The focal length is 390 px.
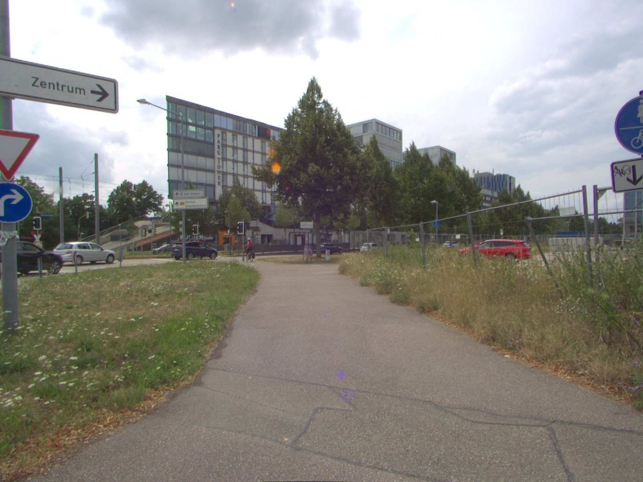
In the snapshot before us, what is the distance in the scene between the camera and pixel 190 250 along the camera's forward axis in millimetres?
33278

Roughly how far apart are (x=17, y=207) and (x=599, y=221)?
8.06 metres

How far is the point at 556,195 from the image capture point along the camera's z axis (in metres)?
5.64

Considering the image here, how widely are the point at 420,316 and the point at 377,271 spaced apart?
4.31 meters

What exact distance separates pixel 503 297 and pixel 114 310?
7.30m

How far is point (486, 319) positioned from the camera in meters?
5.74

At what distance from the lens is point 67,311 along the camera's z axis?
7.03 m

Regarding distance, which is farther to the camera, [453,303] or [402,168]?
[402,168]

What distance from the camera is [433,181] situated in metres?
46.7

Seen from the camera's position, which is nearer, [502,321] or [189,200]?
[502,321]

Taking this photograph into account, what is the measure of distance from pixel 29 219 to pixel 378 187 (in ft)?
120

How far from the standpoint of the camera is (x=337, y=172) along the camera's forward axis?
3059 centimetres

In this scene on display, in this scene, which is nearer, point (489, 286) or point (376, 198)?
point (489, 286)

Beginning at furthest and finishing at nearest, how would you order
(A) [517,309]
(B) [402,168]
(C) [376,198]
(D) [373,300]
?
(B) [402,168] > (C) [376,198] > (D) [373,300] > (A) [517,309]

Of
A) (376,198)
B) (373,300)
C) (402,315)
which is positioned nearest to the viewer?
(402,315)

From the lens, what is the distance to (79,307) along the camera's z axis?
7812 mm

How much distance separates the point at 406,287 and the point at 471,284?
2617 millimetres

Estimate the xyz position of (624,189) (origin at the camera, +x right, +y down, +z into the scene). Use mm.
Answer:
(3227, -529, 4385)

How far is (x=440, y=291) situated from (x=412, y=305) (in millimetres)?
1016

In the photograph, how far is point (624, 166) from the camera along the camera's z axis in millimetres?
4372

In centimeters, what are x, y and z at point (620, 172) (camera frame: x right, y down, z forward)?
(320, -70, 440)

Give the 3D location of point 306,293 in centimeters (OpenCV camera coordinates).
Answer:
(-45, 145, 1134)

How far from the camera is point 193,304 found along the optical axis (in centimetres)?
822
